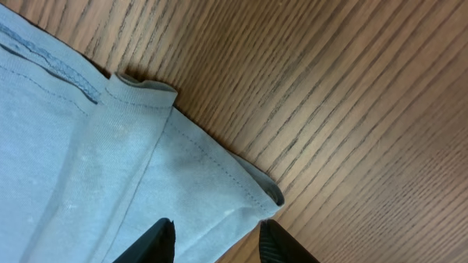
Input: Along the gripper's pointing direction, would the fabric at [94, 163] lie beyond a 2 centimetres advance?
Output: Yes
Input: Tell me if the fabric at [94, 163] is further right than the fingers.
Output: No
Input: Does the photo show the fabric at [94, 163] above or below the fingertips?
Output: Above
